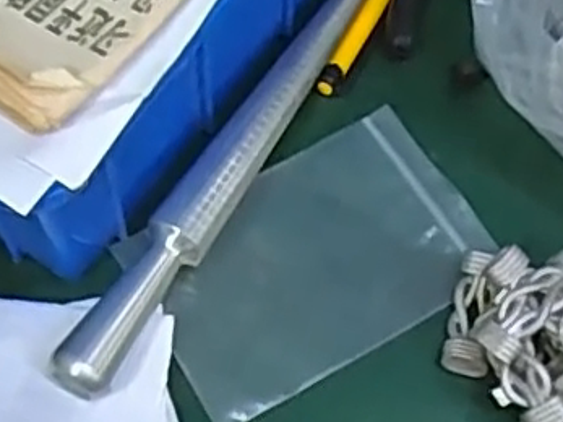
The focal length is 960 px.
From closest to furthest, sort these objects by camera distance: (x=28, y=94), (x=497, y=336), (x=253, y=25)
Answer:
(x=28, y=94), (x=497, y=336), (x=253, y=25)

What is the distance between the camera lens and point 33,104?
26.0 cm

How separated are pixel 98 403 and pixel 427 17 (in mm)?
207

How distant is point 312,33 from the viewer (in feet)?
1.238

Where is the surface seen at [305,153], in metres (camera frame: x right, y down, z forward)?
(0.009, -0.022, 0.367)

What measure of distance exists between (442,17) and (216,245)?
13.9cm

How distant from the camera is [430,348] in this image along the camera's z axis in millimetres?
336

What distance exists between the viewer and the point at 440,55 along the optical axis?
0.394 metres

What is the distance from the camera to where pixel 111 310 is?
1.019 feet

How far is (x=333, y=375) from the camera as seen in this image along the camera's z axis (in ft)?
1.086

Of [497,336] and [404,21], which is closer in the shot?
[497,336]

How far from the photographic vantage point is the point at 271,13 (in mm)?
367

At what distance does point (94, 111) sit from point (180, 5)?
0.140 ft

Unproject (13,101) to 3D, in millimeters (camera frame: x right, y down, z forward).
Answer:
(-74, -30, 261)

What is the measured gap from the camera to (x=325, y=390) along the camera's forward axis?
329 millimetres

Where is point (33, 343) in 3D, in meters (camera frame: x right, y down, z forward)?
(-0.084, 0.045, 0.318)

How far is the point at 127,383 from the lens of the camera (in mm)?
313

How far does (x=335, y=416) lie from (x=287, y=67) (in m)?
0.132

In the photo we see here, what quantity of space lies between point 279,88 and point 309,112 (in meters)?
0.020

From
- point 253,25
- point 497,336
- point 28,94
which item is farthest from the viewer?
point 253,25

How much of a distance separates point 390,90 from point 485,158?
0.046 m

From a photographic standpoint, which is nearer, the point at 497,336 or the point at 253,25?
the point at 497,336

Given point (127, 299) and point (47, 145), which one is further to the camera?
point (127, 299)
